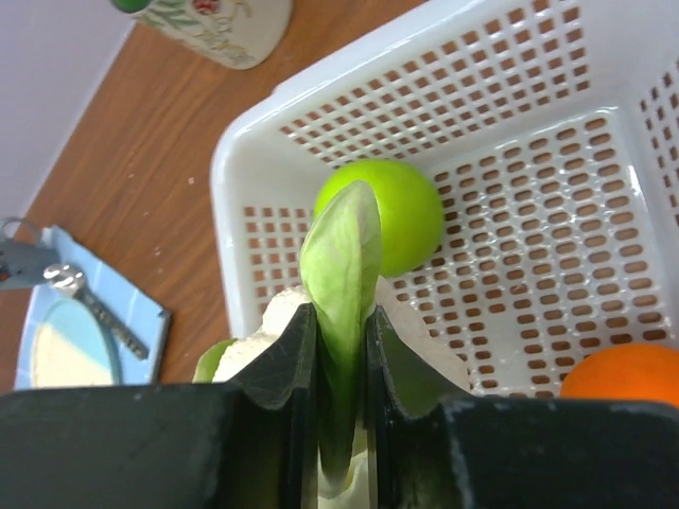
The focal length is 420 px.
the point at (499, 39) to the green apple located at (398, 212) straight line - 97 millimetres
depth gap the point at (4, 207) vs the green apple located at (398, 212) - 376 millimetres
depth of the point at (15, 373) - 644 millimetres
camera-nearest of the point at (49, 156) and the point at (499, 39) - The point at (499, 39)
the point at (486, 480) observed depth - 31 millimetres
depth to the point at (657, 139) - 209 millimetres
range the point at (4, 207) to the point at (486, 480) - 783 millimetres
